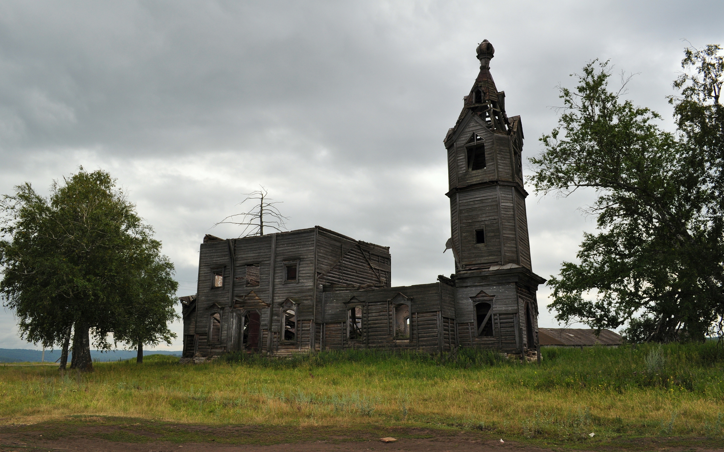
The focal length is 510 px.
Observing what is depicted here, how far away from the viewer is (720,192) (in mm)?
21016

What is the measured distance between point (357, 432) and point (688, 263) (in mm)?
16934

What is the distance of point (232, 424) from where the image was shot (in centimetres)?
1192

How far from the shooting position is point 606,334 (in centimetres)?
5216

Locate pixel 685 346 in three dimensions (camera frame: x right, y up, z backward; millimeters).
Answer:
(14293, -5345, -22422)

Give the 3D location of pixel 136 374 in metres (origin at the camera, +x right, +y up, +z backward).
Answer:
(-11.08, -7.30, -24.94)

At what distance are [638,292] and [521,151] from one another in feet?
41.8

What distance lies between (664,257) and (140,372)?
1007 inches

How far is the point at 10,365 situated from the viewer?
40781mm

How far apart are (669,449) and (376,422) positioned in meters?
5.91

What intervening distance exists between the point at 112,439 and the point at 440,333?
758 inches

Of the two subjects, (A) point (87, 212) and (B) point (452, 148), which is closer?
(A) point (87, 212)

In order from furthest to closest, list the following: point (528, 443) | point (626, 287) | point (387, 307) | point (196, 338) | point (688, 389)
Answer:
1. point (196, 338)
2. point (387, 307)
3. point (626, 287)
4. point (688, 389)
5. point (528, 443)

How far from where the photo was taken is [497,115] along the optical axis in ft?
109

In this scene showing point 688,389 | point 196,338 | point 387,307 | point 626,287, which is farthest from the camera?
point 196,338

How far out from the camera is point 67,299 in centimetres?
2442

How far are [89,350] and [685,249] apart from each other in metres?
28.6

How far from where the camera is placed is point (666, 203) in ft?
77.0

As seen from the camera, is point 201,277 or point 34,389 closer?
point 34,389

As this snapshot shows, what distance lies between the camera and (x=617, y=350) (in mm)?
25062

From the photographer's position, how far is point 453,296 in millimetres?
28656

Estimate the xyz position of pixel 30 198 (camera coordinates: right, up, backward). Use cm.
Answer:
(-1619, 136, -2481)

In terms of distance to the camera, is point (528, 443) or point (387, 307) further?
point (387, 307)
